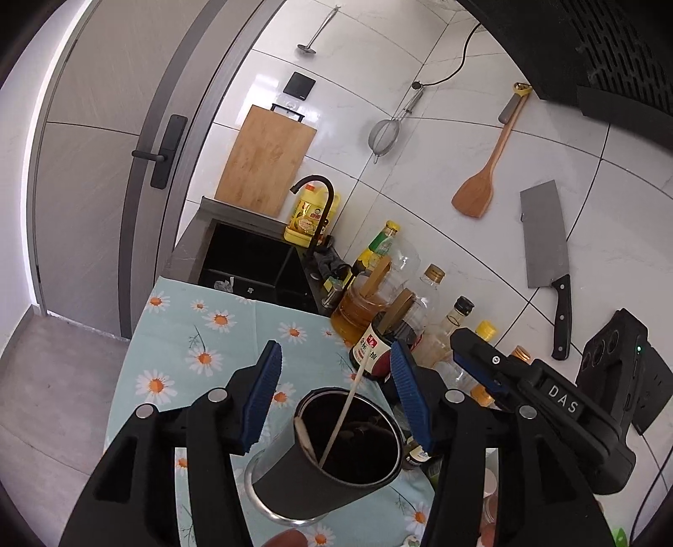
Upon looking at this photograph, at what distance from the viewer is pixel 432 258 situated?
1.851ft

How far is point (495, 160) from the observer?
43.7 cm

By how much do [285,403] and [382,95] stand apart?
1.03 meters

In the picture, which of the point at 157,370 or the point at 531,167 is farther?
the point at 531,167

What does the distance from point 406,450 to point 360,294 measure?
33.5 cm

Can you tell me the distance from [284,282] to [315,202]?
320mm

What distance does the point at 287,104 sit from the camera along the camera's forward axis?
0.74 metres

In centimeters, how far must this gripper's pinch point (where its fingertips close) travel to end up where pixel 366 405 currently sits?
14.0

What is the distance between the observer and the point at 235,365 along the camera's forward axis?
1.274 feet

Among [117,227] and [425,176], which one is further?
[117,227]

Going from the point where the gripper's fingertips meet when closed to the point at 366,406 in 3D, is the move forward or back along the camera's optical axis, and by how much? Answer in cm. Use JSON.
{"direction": "forward", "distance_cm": 10.6}

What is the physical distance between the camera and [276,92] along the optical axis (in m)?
0.70

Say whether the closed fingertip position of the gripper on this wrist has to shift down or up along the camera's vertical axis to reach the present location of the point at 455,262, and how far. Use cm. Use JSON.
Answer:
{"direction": "up", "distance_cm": 7.5}

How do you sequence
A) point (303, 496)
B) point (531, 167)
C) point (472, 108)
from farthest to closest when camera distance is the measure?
point (472, 108) → point (531, 167) → point (303, 496)

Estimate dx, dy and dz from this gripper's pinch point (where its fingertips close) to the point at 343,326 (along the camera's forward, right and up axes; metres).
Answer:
(0.473, 0.012, -0.069)

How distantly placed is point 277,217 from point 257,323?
1.876 ft

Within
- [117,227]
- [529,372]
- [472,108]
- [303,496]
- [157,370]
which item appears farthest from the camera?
[117,227]

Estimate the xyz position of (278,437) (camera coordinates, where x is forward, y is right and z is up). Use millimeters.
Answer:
(202, -54, -142)

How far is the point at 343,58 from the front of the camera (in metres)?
0.68

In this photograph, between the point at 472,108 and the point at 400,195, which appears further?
the point at 400,195

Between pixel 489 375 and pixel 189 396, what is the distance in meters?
0.36

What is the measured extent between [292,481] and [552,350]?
0.39 metres

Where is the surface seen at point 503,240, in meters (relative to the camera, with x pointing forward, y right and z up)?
(0.409, 0.307, 0.077)

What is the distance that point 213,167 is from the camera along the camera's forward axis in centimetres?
79.3

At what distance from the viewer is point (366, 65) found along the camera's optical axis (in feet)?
2.35

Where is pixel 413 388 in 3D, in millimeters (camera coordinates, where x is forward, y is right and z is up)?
(89, 28, -40)

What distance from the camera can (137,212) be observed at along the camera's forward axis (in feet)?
2.55
